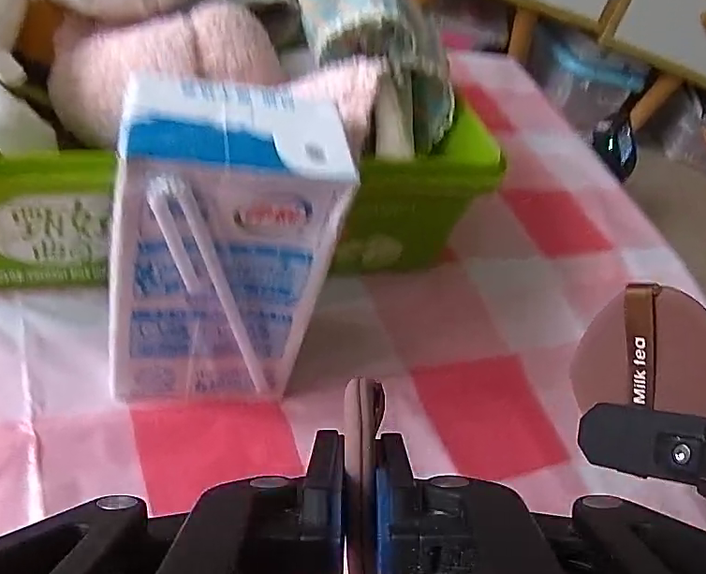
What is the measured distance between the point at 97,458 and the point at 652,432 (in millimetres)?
170

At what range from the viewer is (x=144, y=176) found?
168 millimetres

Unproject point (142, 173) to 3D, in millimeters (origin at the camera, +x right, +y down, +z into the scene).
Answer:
(-52, -28, 168)

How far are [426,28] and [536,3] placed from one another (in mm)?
752

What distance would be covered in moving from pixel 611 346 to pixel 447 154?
0.15m

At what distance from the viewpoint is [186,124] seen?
0.18 metres

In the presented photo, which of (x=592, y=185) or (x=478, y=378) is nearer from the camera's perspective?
(x=478, y=378)

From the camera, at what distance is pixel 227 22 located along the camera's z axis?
0.23 metres

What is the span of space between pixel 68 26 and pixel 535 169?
283mm

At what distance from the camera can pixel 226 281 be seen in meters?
0.20

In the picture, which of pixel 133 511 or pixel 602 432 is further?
pixel 602 432

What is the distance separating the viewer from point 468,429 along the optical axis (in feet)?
0.87

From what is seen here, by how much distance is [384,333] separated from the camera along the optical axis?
0.29m

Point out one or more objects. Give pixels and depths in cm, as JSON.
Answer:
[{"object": "soft brown flat pouch", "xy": [364, 406], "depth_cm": 12.5}, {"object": "blue-and-white milk carton", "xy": [222, 238], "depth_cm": 19.0}]

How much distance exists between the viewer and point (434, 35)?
1.021ft

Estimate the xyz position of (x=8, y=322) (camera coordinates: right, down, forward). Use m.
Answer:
(-0.127, 0.013, 0.237)

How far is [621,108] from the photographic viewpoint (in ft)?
3.75

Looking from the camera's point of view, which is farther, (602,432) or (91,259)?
(91,259)
